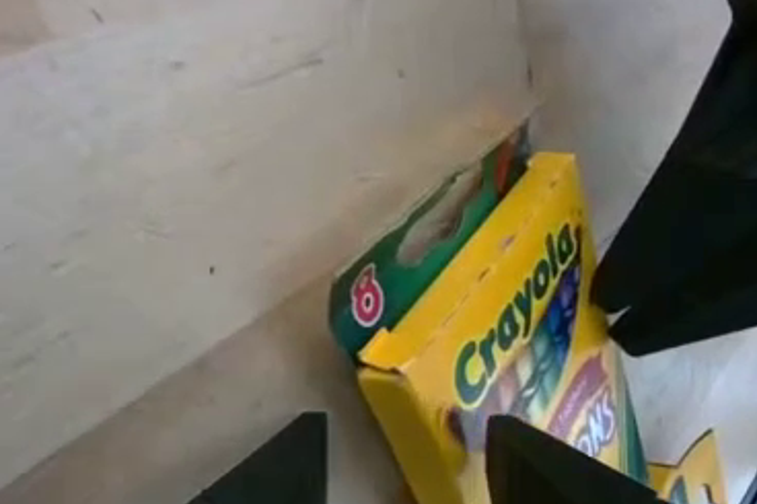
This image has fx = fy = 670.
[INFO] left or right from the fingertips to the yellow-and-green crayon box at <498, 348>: right
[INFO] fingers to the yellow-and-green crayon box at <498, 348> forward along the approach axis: 16 millimeters
